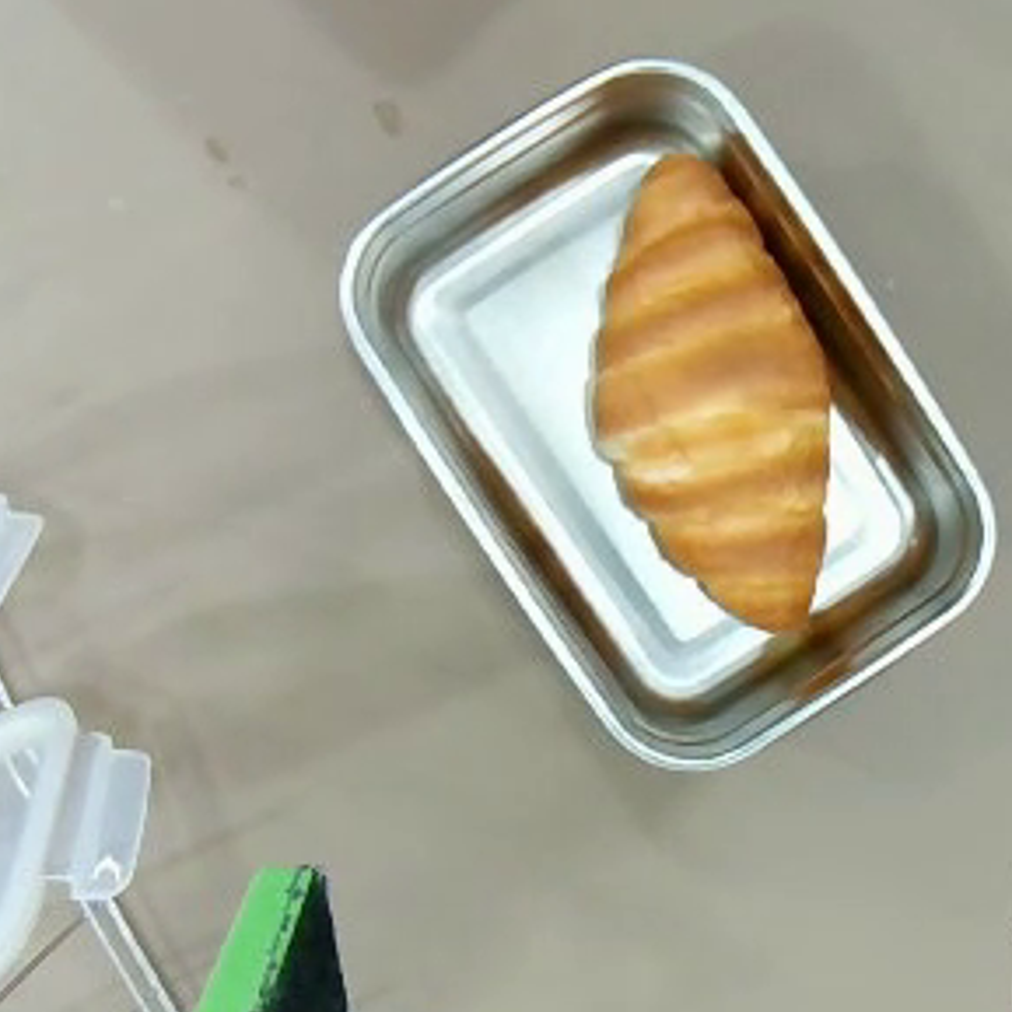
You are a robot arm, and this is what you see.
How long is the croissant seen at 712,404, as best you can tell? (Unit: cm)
11.9

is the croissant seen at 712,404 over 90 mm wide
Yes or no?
No

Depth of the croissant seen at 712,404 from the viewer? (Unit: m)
0.357

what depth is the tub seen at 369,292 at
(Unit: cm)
36.5

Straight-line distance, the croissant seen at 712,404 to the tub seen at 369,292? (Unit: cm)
10.6

